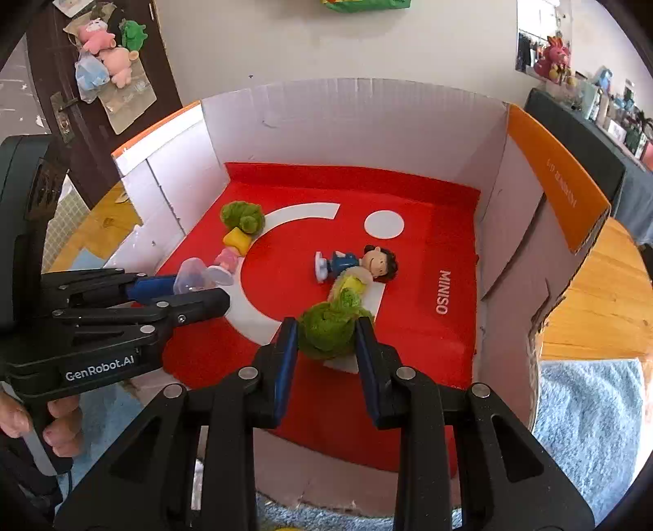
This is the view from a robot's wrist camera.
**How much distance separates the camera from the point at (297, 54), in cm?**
84 centimeters.

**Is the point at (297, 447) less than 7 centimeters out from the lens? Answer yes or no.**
No.

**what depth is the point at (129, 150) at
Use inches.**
6 inches.

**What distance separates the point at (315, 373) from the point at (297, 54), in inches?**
48 inches.

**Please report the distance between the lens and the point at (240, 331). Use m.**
0.15 meters.

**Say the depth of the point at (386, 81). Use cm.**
15 centimeters.

